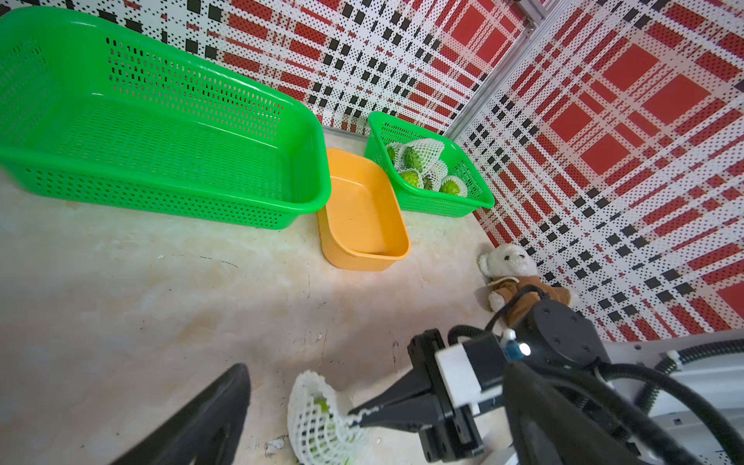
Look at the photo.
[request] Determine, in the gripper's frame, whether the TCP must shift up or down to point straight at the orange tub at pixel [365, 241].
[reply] down
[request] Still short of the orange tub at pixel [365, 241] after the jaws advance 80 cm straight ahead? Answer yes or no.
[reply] no
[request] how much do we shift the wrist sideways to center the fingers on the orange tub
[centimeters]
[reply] left: 2.0
